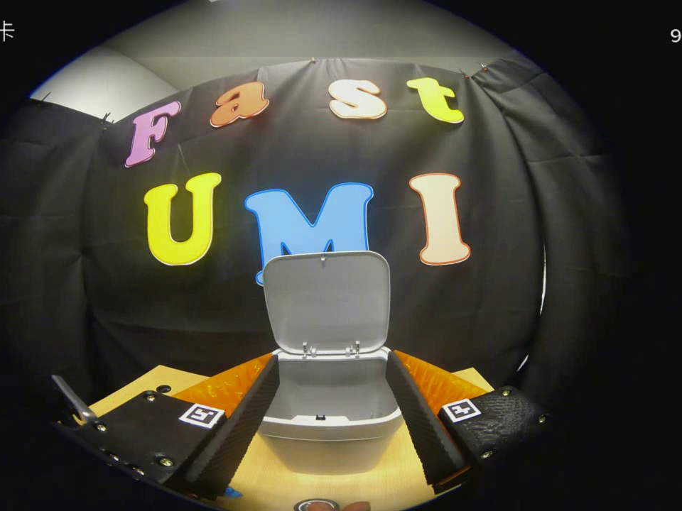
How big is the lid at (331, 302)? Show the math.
Physical size: about 19.0 cm
Edge pixels: (266, 305), (389, 301)
Size in the image = sqrt((389 - 266)^2 + (305 - 301)^2) = 123 px
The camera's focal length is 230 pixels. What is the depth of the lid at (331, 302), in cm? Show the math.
Distance = focal length * physical size / size in the image = 230 * 19.0 / 123 = 35.5 cm
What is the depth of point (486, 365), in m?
0.582
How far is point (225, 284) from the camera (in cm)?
58.8
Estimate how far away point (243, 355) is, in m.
0.600
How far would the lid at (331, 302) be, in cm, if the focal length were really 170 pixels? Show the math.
Distance = focal length * physical size / size in the image = 170 * 19.0 / 123 = 26.3 cm
